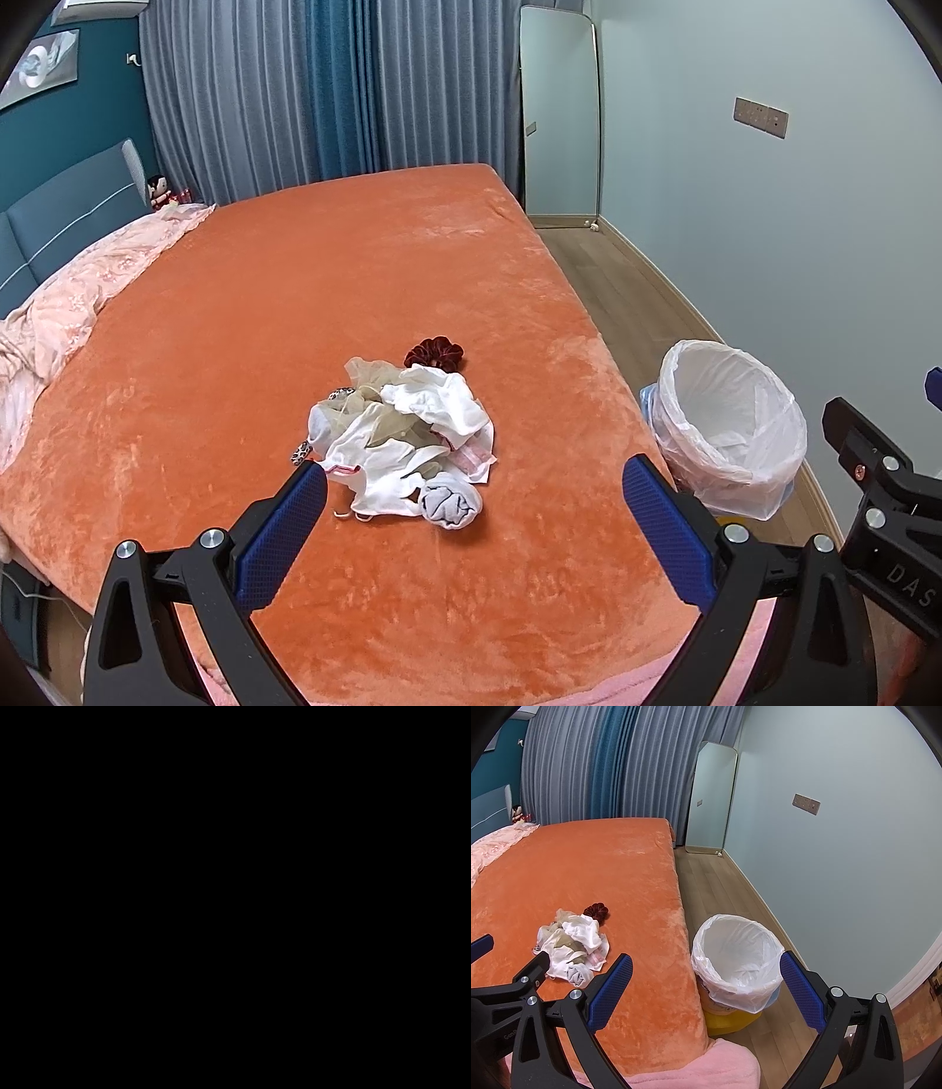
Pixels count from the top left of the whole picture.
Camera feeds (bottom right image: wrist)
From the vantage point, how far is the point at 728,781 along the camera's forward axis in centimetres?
185.2

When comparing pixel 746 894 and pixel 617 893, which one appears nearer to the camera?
pixel 617 893

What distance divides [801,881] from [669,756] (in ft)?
6.026

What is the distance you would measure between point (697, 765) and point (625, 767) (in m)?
0.826

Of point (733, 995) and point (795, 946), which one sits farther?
point (795, 946)

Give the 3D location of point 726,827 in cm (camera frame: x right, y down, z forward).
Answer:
(23.4, -96.3, 217.0)

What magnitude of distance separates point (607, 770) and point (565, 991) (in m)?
2.112

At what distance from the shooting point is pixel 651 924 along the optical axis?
500mm

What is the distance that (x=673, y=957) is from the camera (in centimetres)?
43.0

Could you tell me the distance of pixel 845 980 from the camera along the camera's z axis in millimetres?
699

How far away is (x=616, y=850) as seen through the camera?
2.796 feet

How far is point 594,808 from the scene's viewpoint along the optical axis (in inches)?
62.22

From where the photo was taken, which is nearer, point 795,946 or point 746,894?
point 795,946

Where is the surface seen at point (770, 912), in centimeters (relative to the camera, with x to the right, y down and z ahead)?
(49.1, 6.6, 138.9)

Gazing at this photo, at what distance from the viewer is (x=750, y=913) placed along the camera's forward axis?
1.432 metres

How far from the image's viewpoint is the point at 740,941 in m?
0.588

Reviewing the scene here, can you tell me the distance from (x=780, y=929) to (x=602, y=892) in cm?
116.0
